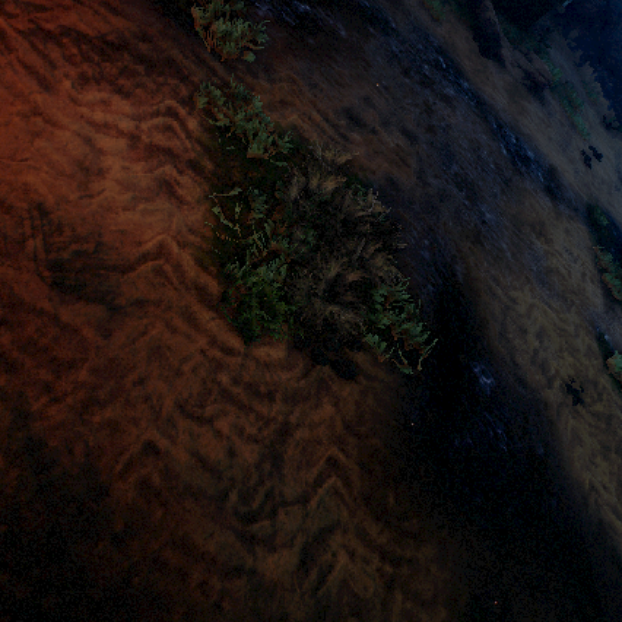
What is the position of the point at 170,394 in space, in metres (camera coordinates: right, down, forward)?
(-0.90, 0.53, 2.86)

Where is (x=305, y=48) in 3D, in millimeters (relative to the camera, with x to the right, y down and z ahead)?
(-102, -3253, 5838)

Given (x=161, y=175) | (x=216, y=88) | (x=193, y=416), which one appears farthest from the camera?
(x=216, y=88)

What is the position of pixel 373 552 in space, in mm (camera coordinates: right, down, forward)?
(417, 1727, 3422)

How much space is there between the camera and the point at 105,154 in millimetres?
3239

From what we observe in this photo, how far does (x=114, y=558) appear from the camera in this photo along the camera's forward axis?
231cm

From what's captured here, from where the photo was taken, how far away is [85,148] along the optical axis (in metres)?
3.12

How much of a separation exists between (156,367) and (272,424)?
3.04ft

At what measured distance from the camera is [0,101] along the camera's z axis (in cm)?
282

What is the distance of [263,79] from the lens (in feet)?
16.3

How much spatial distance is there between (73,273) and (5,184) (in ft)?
2.22

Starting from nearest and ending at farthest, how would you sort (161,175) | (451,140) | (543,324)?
(161,175) < (543,324) < (451,140)

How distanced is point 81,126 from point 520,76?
12.3 metres

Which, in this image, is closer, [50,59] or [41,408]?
[41,408]

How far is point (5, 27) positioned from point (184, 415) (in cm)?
299

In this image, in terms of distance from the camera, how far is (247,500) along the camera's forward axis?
295cm

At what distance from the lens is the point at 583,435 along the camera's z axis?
6.47m

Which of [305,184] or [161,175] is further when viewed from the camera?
[305,184]

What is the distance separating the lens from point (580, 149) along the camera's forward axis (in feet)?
45.0

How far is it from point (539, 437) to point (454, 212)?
3005 mm

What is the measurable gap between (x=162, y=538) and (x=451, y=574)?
2.50 metres

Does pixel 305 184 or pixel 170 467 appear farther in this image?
pixel 305 184

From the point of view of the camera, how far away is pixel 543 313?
23.7 ft
